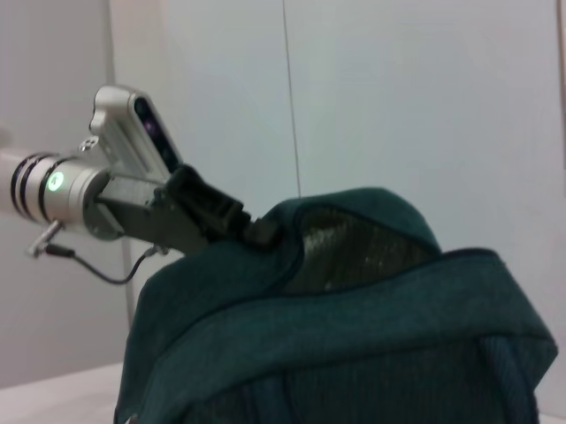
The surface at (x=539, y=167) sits 16.4 in from the camera.
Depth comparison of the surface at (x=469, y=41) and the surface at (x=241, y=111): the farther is the surface at (x=241, y=111).
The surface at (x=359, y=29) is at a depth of 21.6 in.
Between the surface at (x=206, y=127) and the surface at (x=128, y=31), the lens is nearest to the surface at (x=206, y=127).
